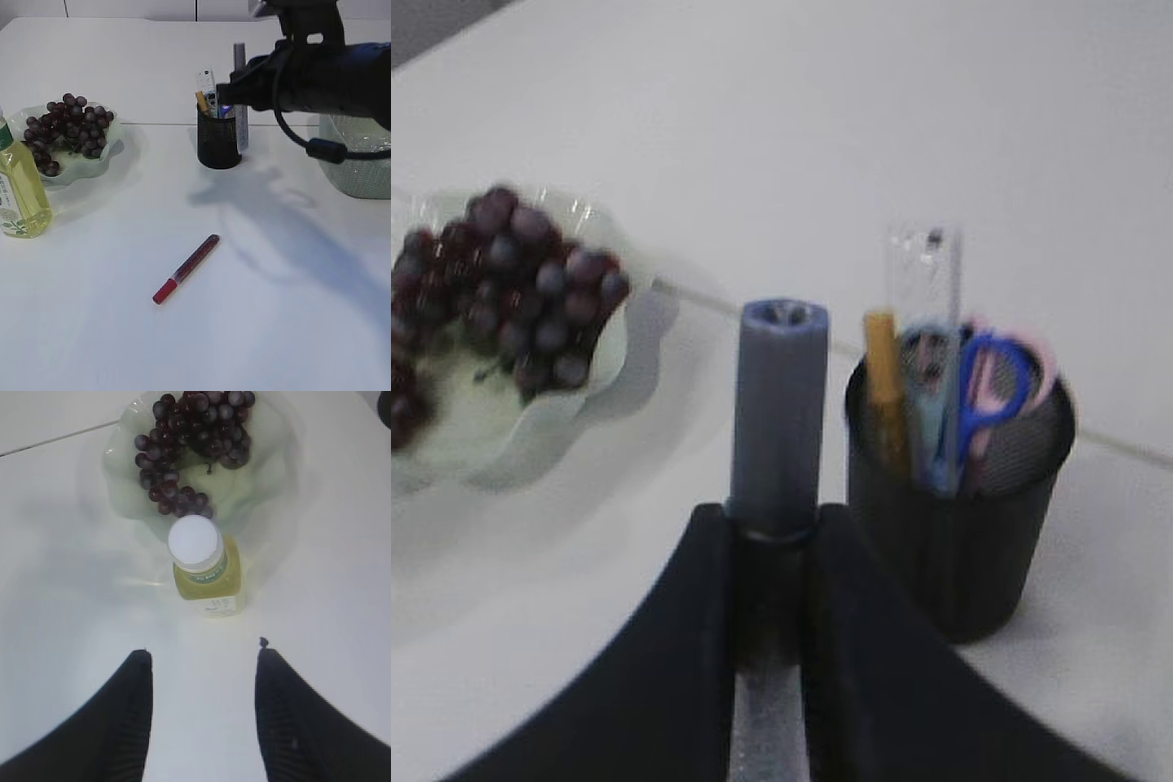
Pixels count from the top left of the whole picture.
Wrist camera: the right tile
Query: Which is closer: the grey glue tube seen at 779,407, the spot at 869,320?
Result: grey glue tube seen at 779,407
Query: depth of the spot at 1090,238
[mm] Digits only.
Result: 509
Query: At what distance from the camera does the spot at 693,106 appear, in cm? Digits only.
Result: 66.6
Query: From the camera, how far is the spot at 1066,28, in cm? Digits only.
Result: 69.9
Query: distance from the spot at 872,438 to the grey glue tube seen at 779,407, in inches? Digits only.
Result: 8.3
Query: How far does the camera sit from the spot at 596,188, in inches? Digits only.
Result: 23.5
